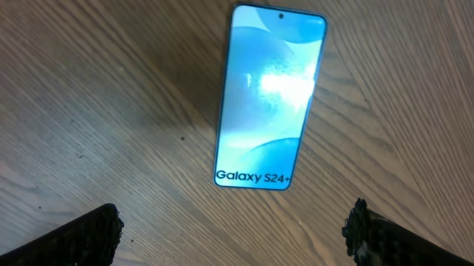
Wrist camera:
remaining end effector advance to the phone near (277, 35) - 13 cm
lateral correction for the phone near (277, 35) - right
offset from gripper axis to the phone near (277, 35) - 3 cm to the right, 6 cm up
